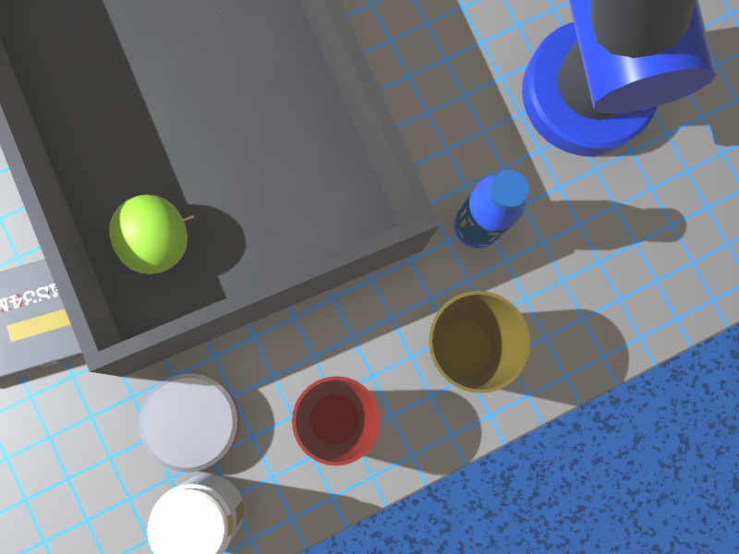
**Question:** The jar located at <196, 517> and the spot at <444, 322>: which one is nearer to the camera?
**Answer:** the jar located at <196, 517>

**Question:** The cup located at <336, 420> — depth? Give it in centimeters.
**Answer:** about 81.9 centimetres

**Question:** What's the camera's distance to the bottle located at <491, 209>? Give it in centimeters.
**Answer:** about 73.5 centimetres

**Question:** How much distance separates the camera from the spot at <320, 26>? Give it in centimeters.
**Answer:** about 82.2 centimetres

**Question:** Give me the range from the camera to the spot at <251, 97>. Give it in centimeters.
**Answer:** about 85.9 centimetres

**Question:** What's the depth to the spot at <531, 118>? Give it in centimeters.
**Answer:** about 86.5 centimetres

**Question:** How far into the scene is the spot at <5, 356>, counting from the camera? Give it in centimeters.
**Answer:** about 79.0 centimetres

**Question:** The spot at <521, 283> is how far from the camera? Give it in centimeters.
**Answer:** about 85.2 centimetres

